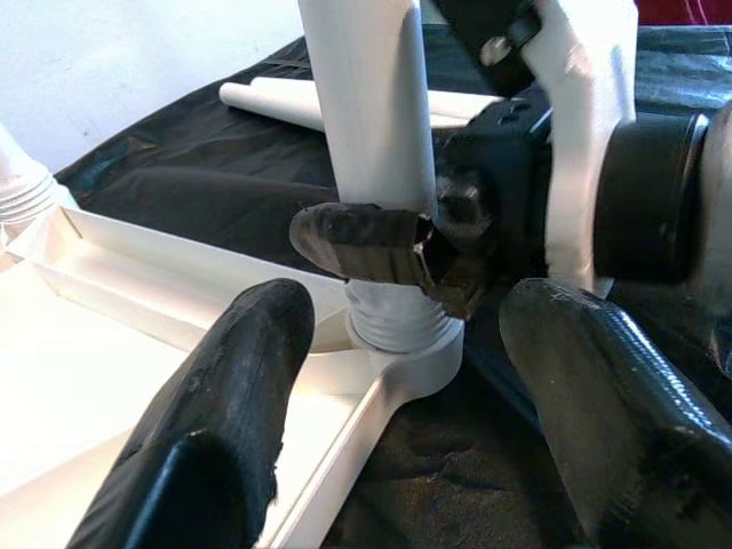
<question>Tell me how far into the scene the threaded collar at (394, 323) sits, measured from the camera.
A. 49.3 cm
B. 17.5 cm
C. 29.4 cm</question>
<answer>B</answer>
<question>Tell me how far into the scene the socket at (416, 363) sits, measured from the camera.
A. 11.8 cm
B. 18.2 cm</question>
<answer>B</answer>
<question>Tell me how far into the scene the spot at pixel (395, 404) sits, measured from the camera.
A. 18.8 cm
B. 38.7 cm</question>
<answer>A</answer>
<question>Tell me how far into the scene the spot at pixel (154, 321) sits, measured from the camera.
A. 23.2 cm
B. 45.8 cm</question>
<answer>A</answer>
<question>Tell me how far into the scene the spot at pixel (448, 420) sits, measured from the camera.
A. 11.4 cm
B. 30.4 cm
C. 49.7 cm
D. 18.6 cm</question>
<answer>D</answer>
